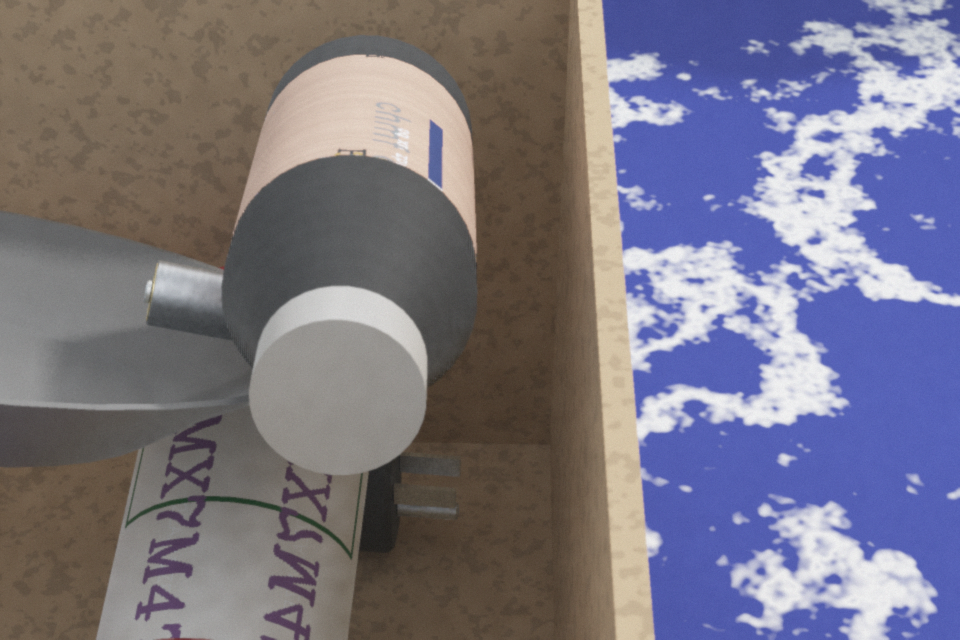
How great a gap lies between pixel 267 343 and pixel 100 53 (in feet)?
0.594

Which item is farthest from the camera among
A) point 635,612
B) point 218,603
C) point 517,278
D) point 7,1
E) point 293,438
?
point 517,278

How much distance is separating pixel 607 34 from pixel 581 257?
1.278 feet

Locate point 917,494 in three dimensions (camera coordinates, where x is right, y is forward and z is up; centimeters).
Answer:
(12.8, 52.1, -5.1)

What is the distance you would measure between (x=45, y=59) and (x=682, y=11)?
366mm

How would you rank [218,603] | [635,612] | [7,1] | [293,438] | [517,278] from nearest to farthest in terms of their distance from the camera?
[635,612]
[293,438]
[218,603]
[7,1]
[517,278]

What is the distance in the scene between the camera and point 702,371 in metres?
0.565

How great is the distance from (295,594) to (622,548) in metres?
0.144

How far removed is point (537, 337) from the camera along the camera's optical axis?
0.507 m

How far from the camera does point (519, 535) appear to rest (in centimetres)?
50.2

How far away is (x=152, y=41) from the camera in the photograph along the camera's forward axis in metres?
0.450

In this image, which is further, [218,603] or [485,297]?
[485,297]

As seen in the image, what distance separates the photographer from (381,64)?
38.7 cm

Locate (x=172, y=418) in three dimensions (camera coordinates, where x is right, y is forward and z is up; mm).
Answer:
(-57, 331, -18)

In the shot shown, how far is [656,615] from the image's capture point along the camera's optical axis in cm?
48.3

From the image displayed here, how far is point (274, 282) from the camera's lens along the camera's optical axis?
315 millimetres

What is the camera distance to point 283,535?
15.67 inches

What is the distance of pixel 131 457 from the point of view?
0.526 m

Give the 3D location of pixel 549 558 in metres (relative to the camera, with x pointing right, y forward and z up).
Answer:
(0.019, 0.495, -0.066)

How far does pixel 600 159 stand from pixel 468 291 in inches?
1.59

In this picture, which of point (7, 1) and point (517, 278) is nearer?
point (7, 1)

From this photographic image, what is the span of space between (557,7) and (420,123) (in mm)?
93

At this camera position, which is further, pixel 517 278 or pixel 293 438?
pixel 517 278
